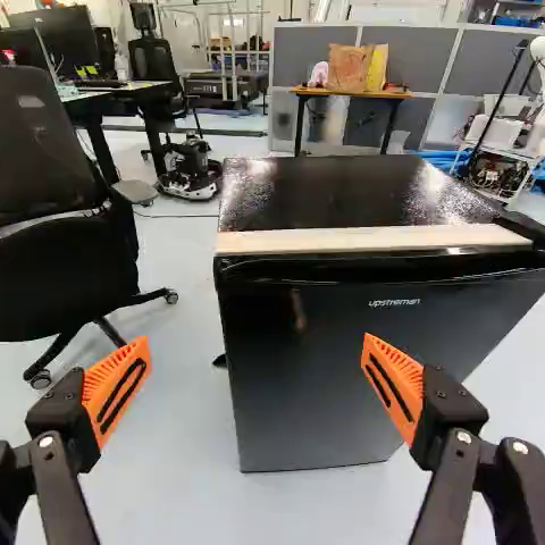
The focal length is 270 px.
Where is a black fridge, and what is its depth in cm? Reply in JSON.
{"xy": [313, 387], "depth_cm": 49.2}
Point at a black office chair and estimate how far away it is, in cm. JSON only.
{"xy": [51, 273], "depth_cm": 80.4}
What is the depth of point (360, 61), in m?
1.980
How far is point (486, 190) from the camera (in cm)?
223.8
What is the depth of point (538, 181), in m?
2.459
